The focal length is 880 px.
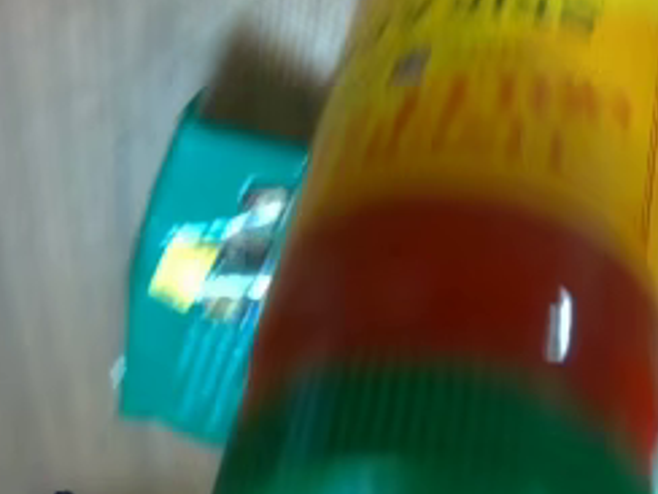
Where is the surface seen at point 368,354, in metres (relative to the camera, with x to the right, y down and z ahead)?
(0.004, 0.010, 0.083)

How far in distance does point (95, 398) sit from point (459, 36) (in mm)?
264

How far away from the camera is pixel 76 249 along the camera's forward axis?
293 millimetres

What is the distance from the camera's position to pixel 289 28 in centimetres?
22.0

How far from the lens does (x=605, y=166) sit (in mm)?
99

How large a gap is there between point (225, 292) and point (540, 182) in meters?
0.166

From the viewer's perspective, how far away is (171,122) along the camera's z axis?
25.0 cm

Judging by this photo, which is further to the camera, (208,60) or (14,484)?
(14,484)

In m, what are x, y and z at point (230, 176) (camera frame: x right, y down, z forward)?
(-0.023, -0.018, 0.226)

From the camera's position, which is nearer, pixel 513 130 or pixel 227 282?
pixel 513 130

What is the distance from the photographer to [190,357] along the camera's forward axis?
10.78 inches

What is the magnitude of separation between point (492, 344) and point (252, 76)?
0.538ft

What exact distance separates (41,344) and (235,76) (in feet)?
0.467

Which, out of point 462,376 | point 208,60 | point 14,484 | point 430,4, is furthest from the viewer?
point 14,484

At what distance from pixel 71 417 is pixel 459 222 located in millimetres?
290

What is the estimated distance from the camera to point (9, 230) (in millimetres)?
295

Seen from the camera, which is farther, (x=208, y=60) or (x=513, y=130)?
(x=208, y=60)

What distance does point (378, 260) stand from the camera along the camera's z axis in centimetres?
9.0

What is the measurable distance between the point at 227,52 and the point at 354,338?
0.520 ft

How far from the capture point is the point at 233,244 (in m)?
0.241

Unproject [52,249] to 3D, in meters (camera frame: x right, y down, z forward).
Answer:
(-0.083, 0.001, 0.295)

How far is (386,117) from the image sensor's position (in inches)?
4.17

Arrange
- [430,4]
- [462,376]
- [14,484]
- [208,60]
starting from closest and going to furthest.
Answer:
[462,376], [430,4], [208,60], [14,484]
